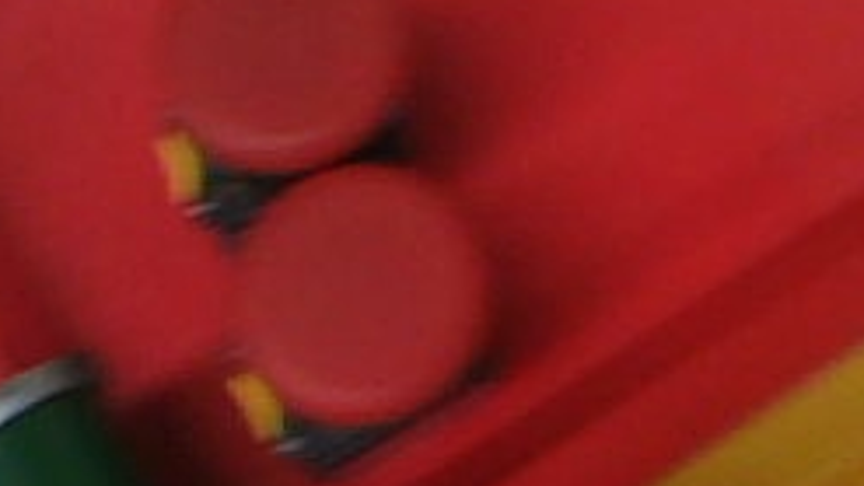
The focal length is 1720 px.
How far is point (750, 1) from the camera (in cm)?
33.2
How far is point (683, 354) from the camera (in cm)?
29.6
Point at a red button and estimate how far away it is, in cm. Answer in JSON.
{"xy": [365, 295], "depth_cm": 24.6}
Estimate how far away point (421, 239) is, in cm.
24.7
